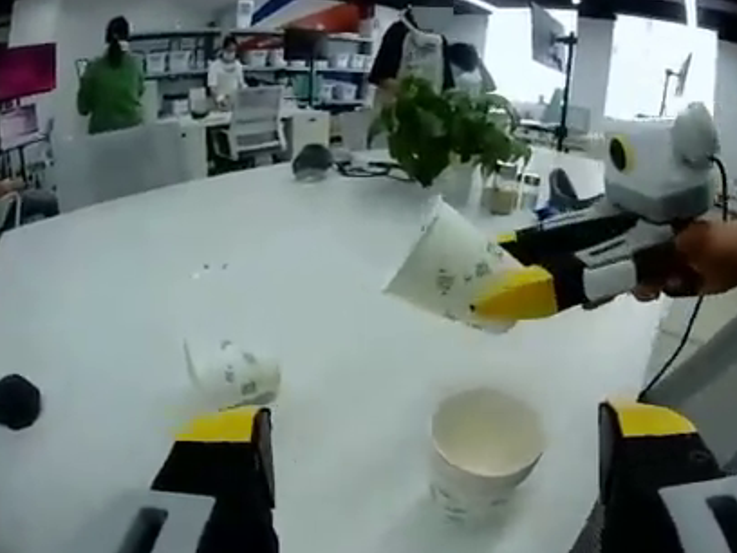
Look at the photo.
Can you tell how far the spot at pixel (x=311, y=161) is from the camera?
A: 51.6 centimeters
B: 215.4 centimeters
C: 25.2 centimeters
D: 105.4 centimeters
D: 105.4 centimeters
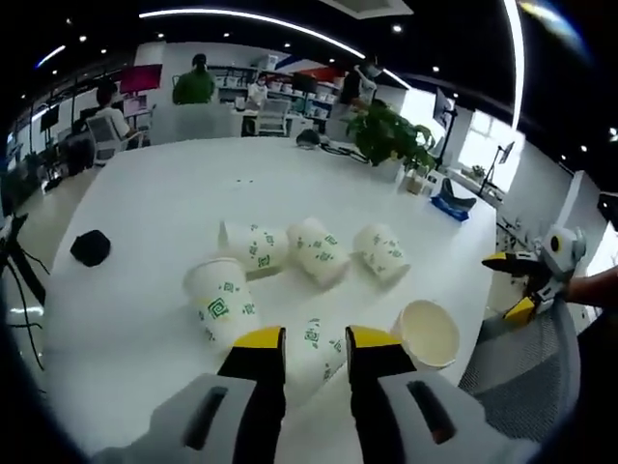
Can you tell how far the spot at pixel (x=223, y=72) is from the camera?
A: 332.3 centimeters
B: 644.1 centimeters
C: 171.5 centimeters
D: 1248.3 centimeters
A: 332.3 centimeters
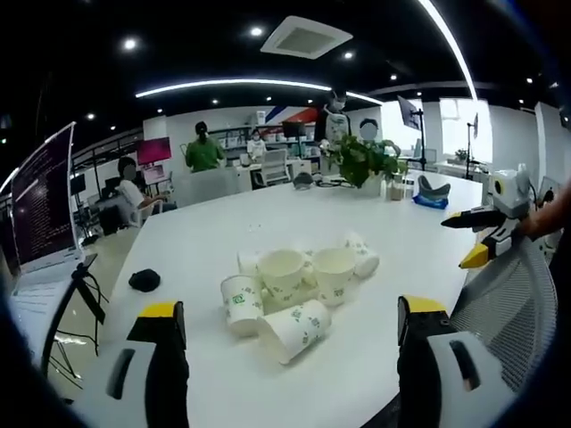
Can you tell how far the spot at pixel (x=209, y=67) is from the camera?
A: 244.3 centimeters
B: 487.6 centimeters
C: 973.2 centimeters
A: 244.3 centimeters
